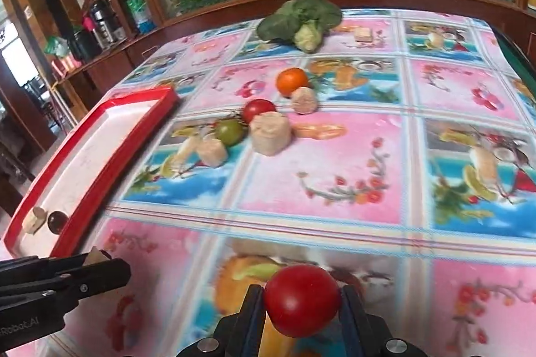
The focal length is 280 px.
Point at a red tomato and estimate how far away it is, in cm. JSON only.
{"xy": [301, 297], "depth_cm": 10.2}
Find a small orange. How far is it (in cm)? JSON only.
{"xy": [289, 79], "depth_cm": 26.7}
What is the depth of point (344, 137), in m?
0.24
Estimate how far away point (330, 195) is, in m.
0.20
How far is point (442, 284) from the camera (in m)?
0.15
